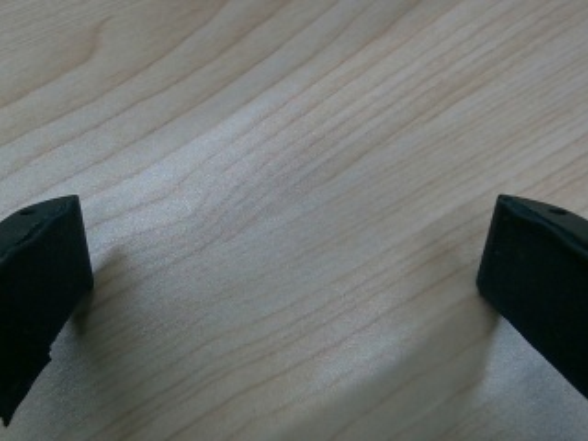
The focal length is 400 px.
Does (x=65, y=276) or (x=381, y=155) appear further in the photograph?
(x=381, y=155)

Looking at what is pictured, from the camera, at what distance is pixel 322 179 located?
0.11 metres

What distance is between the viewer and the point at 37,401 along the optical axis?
80 millimetres

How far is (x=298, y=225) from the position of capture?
10.2 centimetres

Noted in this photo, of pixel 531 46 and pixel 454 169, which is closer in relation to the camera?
pixel 454 169

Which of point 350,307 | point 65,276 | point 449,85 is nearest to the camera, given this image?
point 65,276

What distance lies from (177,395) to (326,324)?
36mm

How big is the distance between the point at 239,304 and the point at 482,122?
8.6 cm

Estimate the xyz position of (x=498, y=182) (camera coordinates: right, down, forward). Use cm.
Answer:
(5.5, -1.0, 11.2)

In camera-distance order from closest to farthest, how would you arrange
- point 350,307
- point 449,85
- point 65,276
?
point 65,276 < point 350,307 < point 449,85

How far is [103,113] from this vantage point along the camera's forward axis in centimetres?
10.9

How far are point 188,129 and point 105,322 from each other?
5.5 cm

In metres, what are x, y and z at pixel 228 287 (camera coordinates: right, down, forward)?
(-0.016, 0.016, 0.094)

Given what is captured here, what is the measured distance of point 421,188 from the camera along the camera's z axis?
0.11 m

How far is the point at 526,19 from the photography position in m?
0.14

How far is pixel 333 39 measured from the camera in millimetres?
127

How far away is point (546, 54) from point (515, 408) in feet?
0.35

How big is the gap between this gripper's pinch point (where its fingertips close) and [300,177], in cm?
1.5

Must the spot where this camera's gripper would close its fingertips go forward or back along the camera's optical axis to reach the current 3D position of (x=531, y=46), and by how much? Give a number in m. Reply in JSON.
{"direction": "forward", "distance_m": 0.021}

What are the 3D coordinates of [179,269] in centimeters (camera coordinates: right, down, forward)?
(-2.8, 1.2, 9.4)

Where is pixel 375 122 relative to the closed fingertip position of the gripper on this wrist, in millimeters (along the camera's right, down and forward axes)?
(23, -30, 4)

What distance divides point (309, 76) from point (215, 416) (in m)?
0.10

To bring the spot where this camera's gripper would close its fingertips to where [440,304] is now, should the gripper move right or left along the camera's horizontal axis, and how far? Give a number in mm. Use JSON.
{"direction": "right", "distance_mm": 35}

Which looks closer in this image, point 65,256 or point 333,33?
point 65,256

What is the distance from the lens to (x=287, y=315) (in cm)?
9.3

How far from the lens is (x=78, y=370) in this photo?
0.08 m
